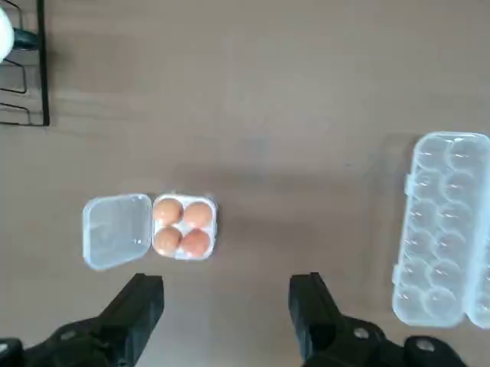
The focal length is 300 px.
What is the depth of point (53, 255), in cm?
53.5
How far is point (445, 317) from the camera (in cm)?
47.2
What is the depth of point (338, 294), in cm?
51.0
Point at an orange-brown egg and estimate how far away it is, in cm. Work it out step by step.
Location: (194, 244)
Edge pixels: (186, 253), (206, 233)
Size in the image = √((206 - 186)² + (253 - 233)²) = 28 px
True size ≈ 4.2 cm
Depth = focal length · true size / size in the image = 300 · 4.2 / 28 = 45.0 cm
